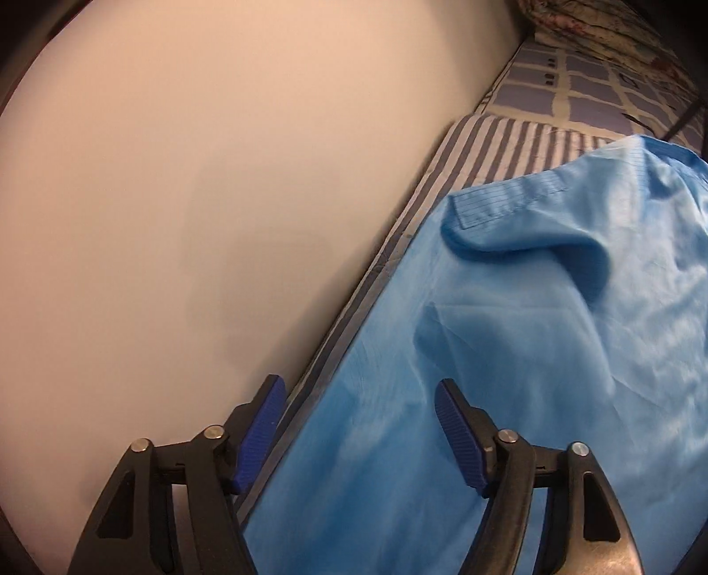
How far does the camera sit from the spot at pixel column 364, row 240? Roughly is fine.
Answer:
0.34 metres.
Distance from camera: which is greater, the spot at pixel column 374, row 133 or the spot at pixel column 198, row 179?
Answer:
The spot at pixel column 374, row 133.
Camera distance of the spot at pixel column 328, row 113? Roughly is fine.
Answer:
0.24 metres.
Based on this photo, what's the distance between the spot at pixel column 364, row 240 and the spot at pixel column 328, row 113? Roughly is fine.
Answer:
0.16 metres.
